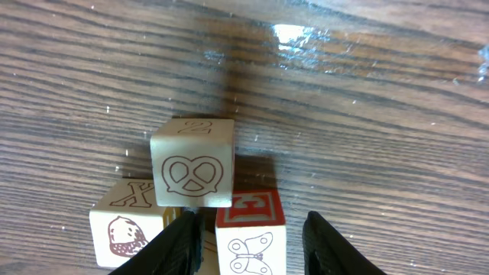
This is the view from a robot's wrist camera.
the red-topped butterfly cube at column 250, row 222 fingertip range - 1 centimeter
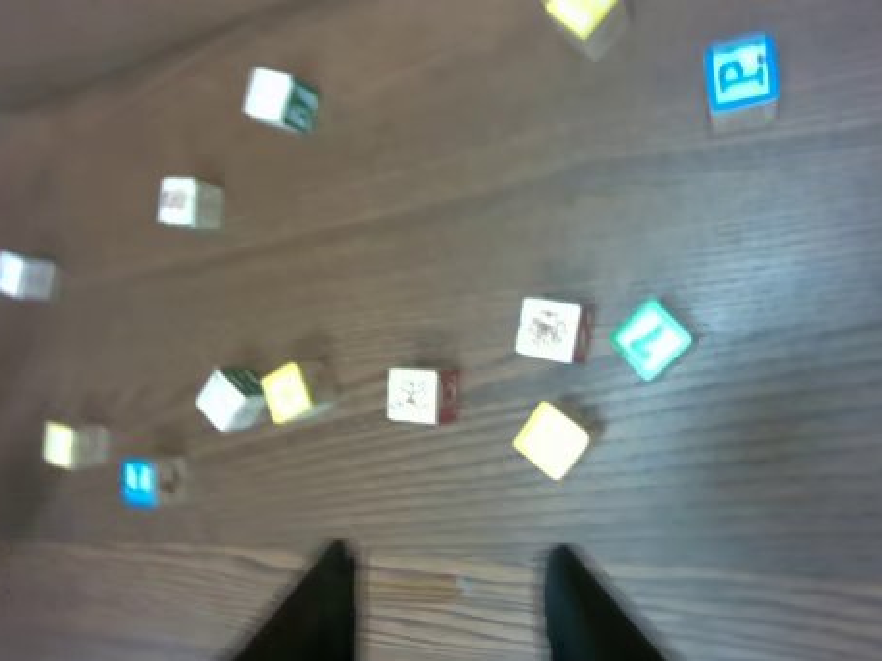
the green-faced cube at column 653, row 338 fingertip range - 22 centimeters
